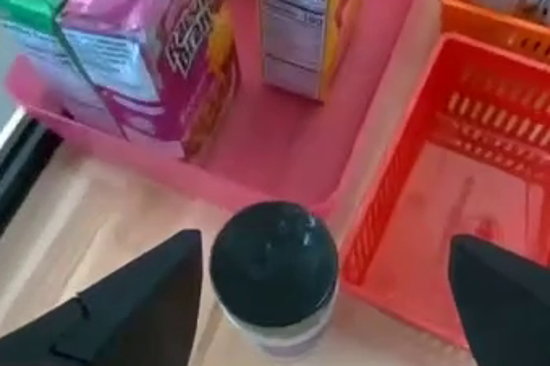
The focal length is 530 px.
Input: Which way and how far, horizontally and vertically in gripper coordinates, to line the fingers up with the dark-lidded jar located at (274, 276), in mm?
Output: left: 12; down: 41
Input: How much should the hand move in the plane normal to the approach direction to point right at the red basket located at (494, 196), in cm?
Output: right: 11.3; down: 6.6
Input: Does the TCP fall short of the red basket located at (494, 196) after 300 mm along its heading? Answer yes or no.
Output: No.
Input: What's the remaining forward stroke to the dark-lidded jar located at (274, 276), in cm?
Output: 5.8
